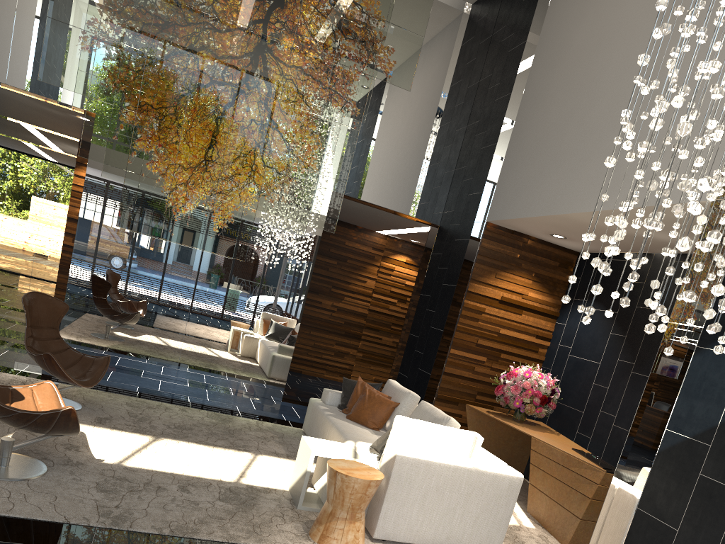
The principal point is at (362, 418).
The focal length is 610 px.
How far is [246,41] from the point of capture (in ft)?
20.5

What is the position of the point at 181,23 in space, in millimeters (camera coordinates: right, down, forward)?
(-1790, -3914, 6042)

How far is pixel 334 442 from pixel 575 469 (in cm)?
224

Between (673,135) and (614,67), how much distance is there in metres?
1.26

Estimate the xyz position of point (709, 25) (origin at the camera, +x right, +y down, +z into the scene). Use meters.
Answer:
(2.45, -2.77, 4.31)

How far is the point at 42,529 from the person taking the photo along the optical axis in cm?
326

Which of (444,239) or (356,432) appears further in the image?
(444,239)

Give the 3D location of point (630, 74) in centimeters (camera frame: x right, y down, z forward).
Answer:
(221, -283, 503)

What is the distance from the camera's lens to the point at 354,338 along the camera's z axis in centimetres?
1136

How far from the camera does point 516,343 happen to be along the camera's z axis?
294 inches

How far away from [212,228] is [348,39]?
247cm

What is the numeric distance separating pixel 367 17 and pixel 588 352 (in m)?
4.33

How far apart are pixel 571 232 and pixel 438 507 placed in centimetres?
361

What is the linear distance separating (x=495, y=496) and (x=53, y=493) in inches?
115

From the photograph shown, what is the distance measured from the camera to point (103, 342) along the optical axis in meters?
7.46

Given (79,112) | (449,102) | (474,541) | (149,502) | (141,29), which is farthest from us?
(449,102)

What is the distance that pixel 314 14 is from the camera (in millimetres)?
6345

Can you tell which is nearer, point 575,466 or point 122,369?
point 575,466

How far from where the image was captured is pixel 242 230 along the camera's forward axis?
6696mm

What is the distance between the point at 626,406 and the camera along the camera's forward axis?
6.15 m

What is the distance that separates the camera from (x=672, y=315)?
4130mm

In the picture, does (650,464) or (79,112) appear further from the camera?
(79,112)

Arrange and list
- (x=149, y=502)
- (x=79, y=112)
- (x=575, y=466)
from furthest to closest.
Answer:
1. (x=79, y=112)
2. (x=575, y=466)
3. (x=149, y=502)
